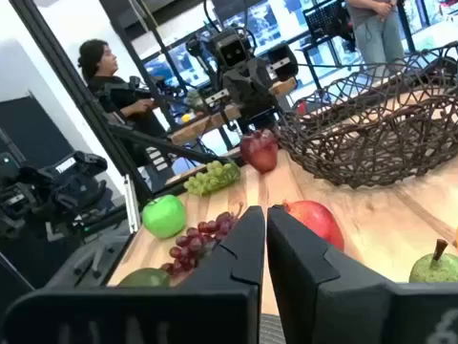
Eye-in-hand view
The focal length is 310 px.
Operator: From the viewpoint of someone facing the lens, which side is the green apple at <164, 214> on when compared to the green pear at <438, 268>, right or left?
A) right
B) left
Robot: A)
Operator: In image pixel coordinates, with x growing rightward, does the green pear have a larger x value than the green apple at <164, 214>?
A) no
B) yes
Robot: B)
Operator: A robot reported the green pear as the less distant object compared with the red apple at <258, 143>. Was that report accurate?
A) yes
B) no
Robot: A)
